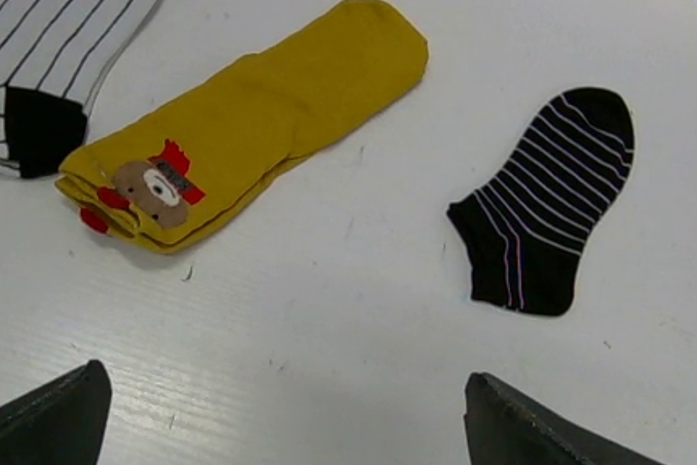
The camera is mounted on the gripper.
Question: Right or left: which way to slide the gripper toward the yellow sock at <168, 180>?
Answer: left

Question: Is the black-and-white sock at <526, 225> inside 0.2 m of the manipulator's finger tips?
Answer: no

